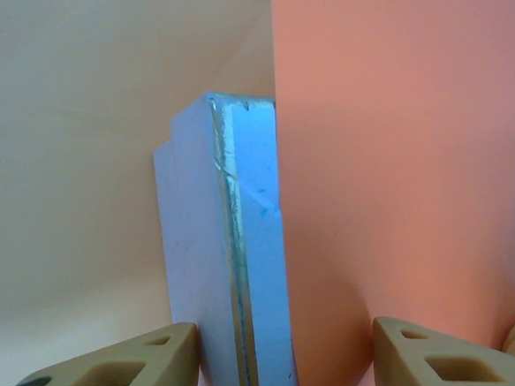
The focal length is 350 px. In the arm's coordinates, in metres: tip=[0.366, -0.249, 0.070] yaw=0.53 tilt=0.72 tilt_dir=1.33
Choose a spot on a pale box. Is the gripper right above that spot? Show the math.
Pale box: pixel (256, 266)
Spot straight below the gripper: (282, 335)
Offset right in the picture ≈ -0.018 m
Offset up in the picture ≈ 0.022 m
Picture right, in the arm's axes = (cos(yaw), sin(yaw)) = (cos(0.53), sin(0.53)) = (0.863, 0.506)
Picture up, in the arm's axes = (-sin(yaw), cos(yaw)) = (-0.506, 0.863)
Move = offset right × picture right + offset up × picture up = -0.018 × (0.863, 0.506) + 0.022 × (-0.506, 0.863) = (-0.027, 0.010) m
Target = tip + move = (0.366, -0.249) + (-0.027, 0.010) = (0.339, -0.239) m
Distance to move = √((-0.027)² + 0.010²) = 0.029 m
Lined up (within 0.02 m)? 0.029 ≥ 0.02, so no
